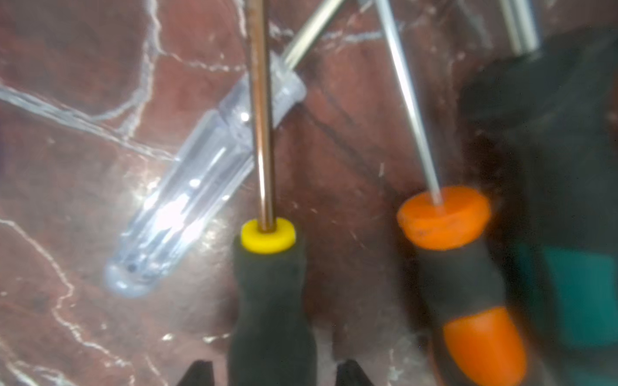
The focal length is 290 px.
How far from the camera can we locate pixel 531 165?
6.8cm

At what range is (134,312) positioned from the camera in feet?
0.311

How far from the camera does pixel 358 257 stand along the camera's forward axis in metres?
0.093

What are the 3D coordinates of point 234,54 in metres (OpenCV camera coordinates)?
(-0.020, -0.034, 0.077)

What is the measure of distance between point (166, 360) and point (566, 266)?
0.121 meters

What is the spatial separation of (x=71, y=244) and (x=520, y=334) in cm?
13.4

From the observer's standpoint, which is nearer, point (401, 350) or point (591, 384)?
point (591, 384)

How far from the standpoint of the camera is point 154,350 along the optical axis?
99mm

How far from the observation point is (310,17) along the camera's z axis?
0.075 m

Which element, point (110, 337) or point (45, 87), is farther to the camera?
point (110, 337)

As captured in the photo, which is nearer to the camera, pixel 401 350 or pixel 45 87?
pixel 45 87

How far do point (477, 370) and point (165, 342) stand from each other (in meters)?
0.097

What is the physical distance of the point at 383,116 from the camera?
8.3 centimetres

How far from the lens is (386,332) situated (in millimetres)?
101

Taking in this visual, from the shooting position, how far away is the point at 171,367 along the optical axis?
102 millimetres

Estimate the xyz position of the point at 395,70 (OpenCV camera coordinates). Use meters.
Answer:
(0.021, -0.029, 0.079)

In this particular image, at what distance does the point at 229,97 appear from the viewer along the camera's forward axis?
78 millimetres

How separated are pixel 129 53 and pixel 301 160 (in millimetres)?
54

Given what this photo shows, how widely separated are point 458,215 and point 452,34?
42mm

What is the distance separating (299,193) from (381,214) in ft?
0.082

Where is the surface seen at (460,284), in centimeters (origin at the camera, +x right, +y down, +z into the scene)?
(3.6, 2.1, 7.5)
